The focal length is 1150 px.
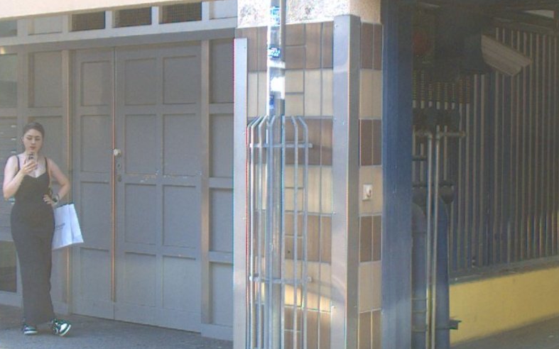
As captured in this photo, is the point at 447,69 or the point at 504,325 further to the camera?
the point at 504,325

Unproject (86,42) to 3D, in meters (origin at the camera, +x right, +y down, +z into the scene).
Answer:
(-1.62, -1.06, 9.57)

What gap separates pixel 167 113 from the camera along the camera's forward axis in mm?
9005

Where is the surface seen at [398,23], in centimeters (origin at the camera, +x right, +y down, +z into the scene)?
(67, -81, 644)

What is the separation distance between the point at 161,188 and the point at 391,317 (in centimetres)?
317

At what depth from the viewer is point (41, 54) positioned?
32.6 feet

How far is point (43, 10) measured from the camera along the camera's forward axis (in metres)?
7.99

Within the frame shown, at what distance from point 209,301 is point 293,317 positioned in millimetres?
2408

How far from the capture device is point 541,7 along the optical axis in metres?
7.19

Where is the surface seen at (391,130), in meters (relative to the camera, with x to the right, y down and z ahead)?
(0.62, -0.24, 6.40)

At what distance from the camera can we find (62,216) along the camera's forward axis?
890 cm

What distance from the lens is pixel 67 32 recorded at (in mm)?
9688

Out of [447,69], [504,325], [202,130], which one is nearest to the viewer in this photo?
[447,69]

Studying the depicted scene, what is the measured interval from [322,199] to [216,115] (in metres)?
2.64

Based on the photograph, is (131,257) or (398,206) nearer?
(398,206)

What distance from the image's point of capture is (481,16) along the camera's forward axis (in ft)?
24.1

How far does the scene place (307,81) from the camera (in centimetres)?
635

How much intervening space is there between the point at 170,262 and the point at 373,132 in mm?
3192

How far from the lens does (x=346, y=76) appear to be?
20.1ft

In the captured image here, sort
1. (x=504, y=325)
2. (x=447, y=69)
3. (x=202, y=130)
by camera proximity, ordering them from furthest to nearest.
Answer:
(x=202, y=130), (x=504, y=325), (x=447, y=69)

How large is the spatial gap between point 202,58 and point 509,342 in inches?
120

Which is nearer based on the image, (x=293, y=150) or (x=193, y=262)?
(x=293, y=150)

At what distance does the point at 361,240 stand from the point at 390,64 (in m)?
0.96
